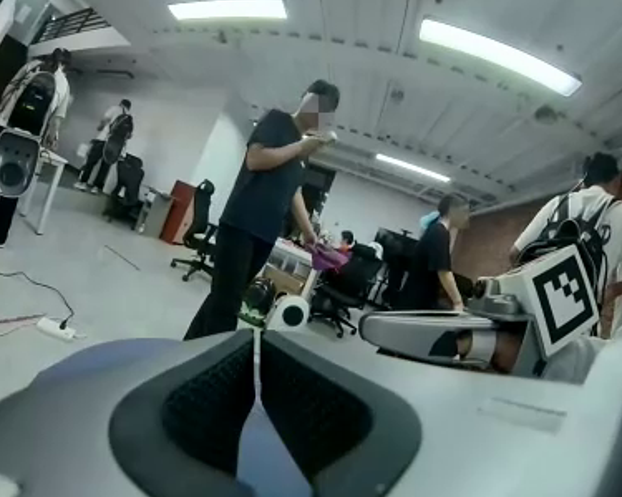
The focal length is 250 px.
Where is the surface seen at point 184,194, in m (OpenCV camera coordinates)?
(-1.907, -0.805, 3.424)

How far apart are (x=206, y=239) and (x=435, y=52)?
288.5 centimetres

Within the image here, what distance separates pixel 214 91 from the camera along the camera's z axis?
3.478 metres

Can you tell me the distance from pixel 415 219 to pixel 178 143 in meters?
4.836

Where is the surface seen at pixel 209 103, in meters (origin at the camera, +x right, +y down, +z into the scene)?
(-1.618, -2.410, 3.482)

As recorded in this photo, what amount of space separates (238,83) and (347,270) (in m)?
3.305

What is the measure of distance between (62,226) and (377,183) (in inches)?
211.21

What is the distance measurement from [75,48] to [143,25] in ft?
6.969

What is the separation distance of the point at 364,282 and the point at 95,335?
281.9 cm

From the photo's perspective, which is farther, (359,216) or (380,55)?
(359,216)

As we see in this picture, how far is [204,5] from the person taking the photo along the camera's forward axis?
1.369 metres

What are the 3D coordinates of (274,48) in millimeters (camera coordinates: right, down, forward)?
(-335, -2291, 2326)

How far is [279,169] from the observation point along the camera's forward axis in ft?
3.768

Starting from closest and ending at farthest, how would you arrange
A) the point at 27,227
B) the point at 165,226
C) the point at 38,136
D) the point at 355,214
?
the point at 38,136 < the point at 27,227 < the point at 165,226 < the point at 355,214

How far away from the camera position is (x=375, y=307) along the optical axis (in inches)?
204.92

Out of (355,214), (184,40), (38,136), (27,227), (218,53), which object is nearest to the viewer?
(38,136)

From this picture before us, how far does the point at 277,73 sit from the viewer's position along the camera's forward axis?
2855 millimetres

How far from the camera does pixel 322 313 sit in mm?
3187

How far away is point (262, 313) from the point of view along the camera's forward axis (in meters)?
2.220

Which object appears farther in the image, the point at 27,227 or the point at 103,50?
the point at 103,50

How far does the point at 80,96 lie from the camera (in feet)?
10.936

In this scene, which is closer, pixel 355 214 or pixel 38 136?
pixel 38 136

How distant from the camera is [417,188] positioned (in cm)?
504.3
